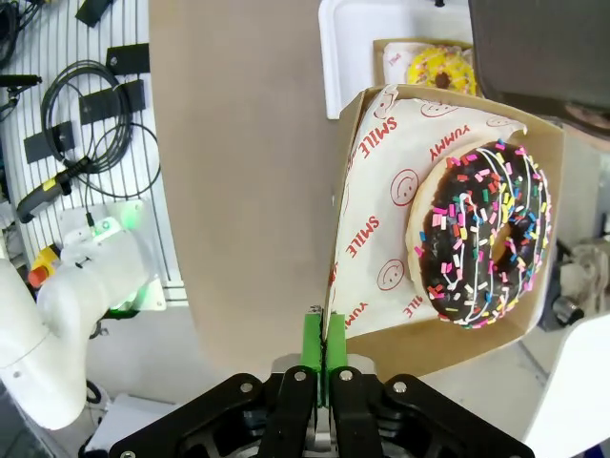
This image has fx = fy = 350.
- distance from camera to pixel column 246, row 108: 43.6 centimetres.
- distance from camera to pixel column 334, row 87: 39.9 centimetres.
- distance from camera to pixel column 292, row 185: 46.7 centimetres.
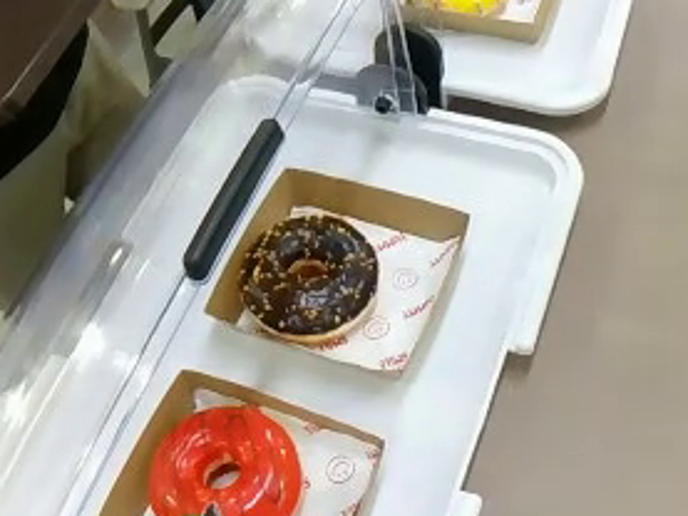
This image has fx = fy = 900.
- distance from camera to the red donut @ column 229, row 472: 54.1 centimetres.
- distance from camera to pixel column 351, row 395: 56.4 centimetres.
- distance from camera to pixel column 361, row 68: 66.2 centimetres.
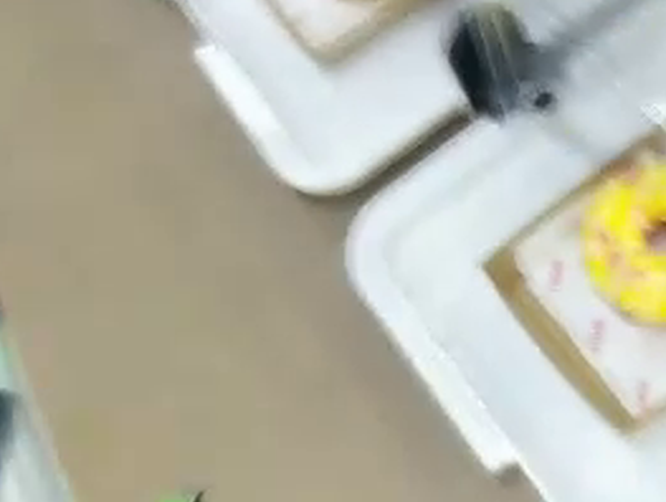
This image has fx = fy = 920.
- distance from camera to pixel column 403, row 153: 59.4 centimetres.
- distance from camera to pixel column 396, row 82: 61.1 centimetres.
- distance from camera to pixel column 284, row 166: 59.9 centimetres.
